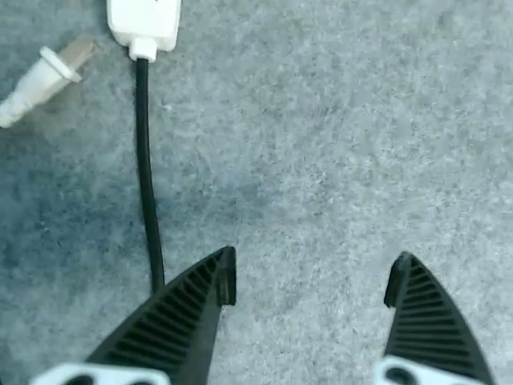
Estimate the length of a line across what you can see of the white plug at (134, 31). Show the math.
Actual span ≈ 2.8 cm
Edges: (111, 31), (177, 31)
Span in the image = 177 − 111 = 66 px
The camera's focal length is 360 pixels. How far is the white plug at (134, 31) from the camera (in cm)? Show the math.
Depth = focal length × actual span / span in the image = 360 × 2.8 / 66 = 15.3 cm
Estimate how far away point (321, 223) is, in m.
0.179
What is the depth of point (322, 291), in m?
0.176
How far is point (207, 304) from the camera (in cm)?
10.0
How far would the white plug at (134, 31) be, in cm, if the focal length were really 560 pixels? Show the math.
Depth = focal length × actual span / span in the image = 560 × 2.8 / 66 = 23.8 cm
